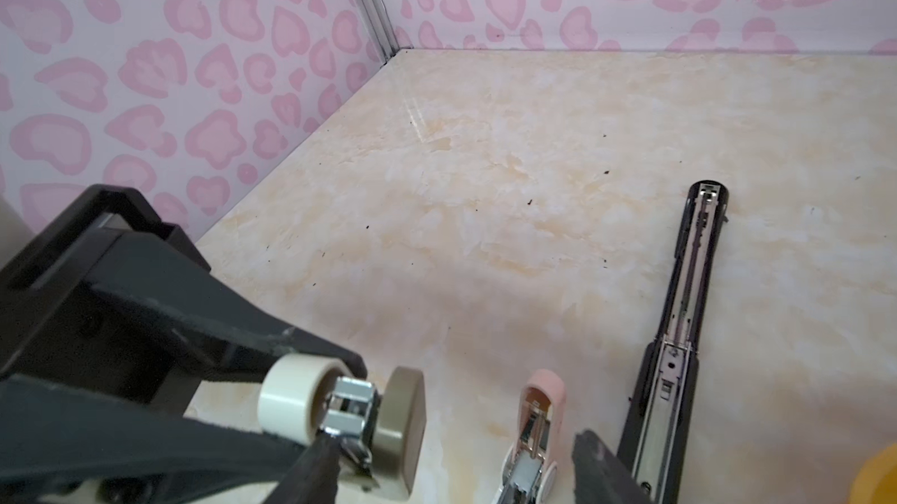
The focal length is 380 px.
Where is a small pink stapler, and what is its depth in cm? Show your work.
Pixel: (528, 471)
Edges: (502, 465), (553, 480)
Size in the image = sqrt((553 - 502)^2 + (480 - 465)^2) = 53 px
Real size: about 3.2 cm
Distance from the camera = focal length * real size / size in the image = 380 * 3.2 / 53 = 22.9 cm
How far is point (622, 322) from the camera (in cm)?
28.7
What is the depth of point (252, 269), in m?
0.464
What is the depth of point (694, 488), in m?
0.217
